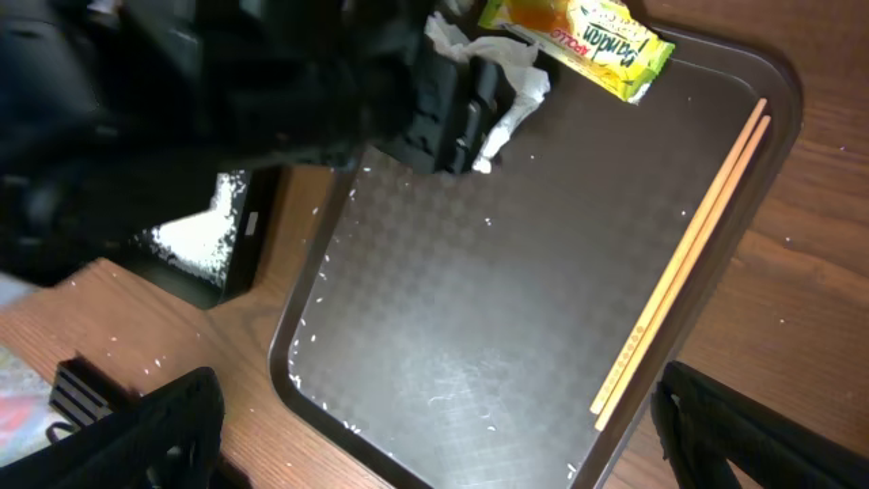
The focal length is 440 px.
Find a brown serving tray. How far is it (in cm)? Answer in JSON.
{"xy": [481, 276], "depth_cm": 35.7}
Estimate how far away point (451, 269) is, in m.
0.366
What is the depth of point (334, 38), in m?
0.188
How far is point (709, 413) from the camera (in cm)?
7.4
